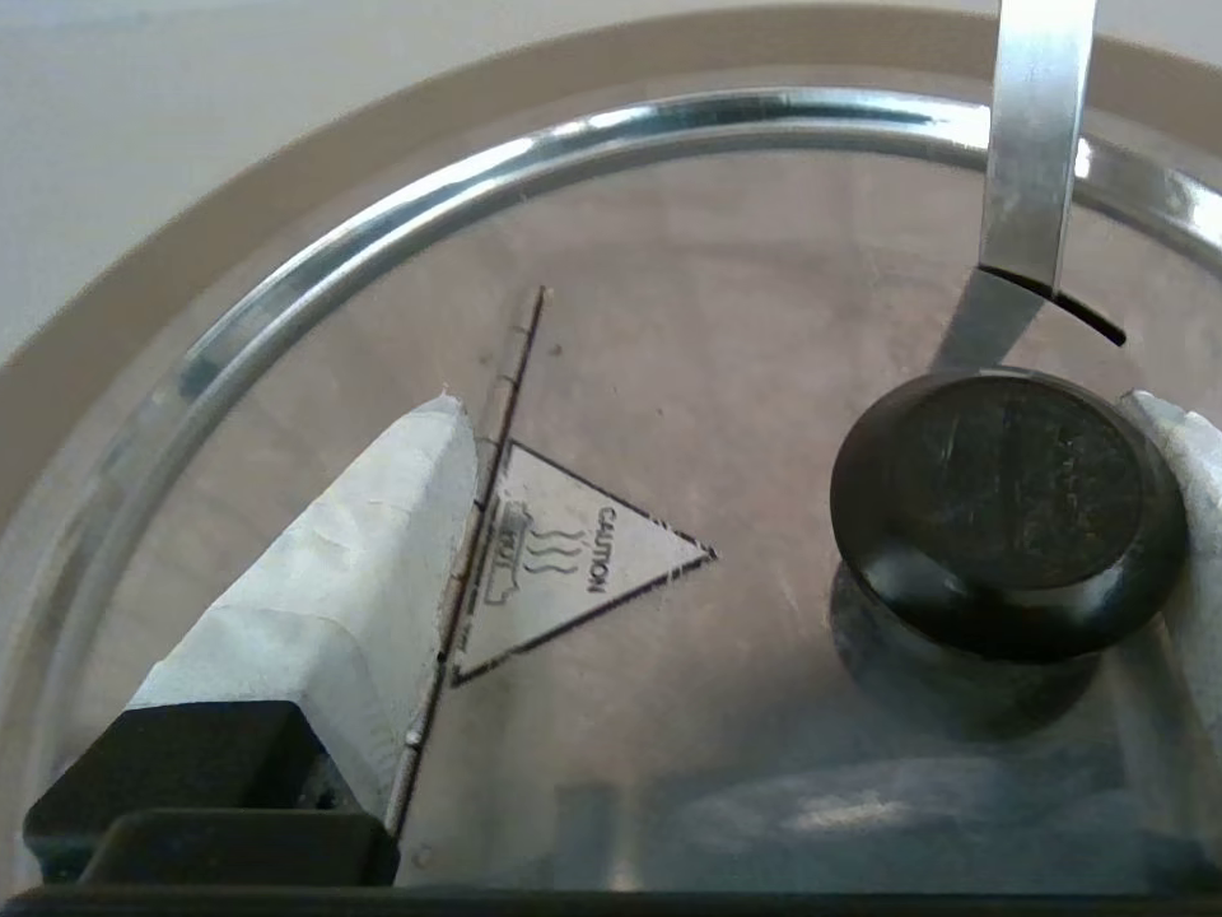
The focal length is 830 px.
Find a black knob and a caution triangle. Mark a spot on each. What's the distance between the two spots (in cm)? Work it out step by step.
Black knob: at (1006, 504), depth ≈ 10.4 cm
Caution triangle: at (564, 561), depth ≈ 13.3 cm
Difference across the image ≈ 6.2 cm
Depth difference = 13.3 - 10.4 = 2.9 cm
Distance = √(difference across the image² + depth difference²) = √(6.2² + 2.9²) = 6.8 cm
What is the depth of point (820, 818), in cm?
11.0
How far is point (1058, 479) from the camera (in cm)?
10.5
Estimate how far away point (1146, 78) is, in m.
0.186
